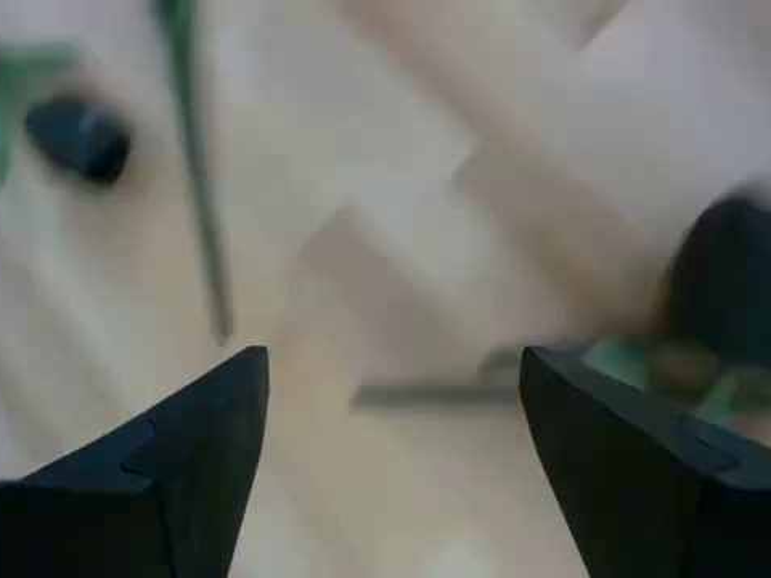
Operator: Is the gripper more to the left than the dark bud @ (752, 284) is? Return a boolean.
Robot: true
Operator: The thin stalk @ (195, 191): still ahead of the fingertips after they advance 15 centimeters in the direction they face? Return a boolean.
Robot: false
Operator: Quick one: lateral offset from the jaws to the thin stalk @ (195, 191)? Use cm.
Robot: From here, 8 centimeters left.
